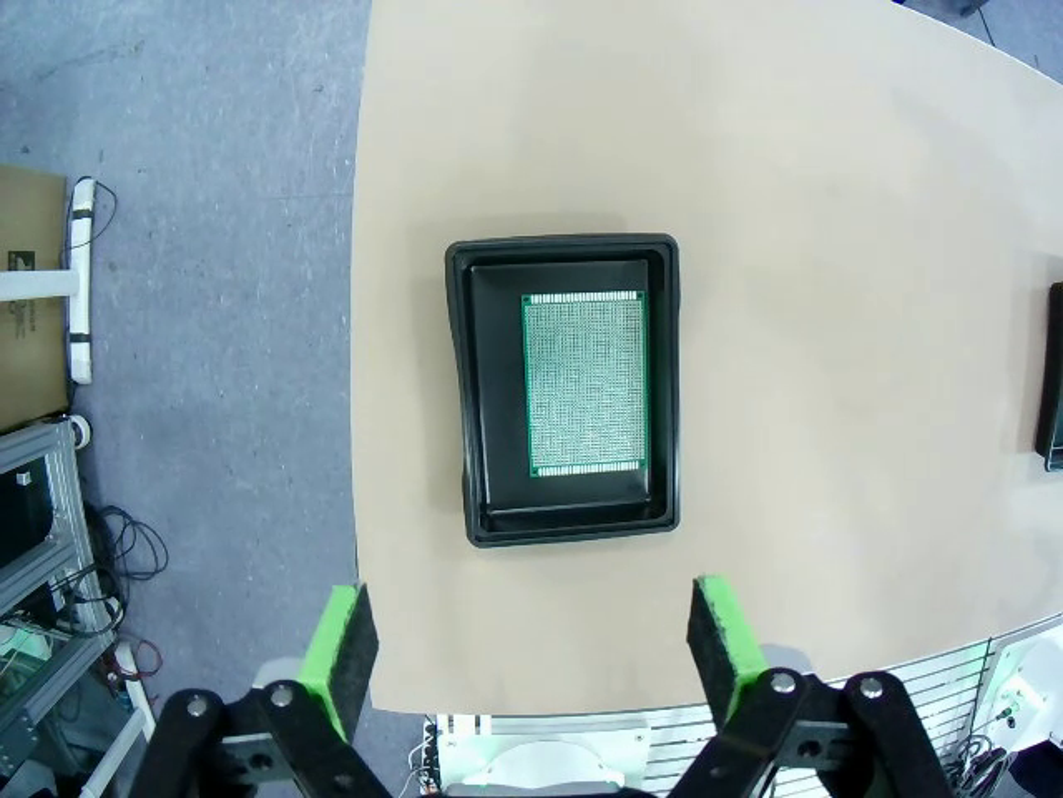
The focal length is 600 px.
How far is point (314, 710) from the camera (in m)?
0.087
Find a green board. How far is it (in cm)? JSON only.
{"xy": [585, 339], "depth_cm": 38.1}
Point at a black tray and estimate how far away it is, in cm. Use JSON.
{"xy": [515, 506], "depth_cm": 40.0}
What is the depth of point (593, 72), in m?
0.351
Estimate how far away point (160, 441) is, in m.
1.238
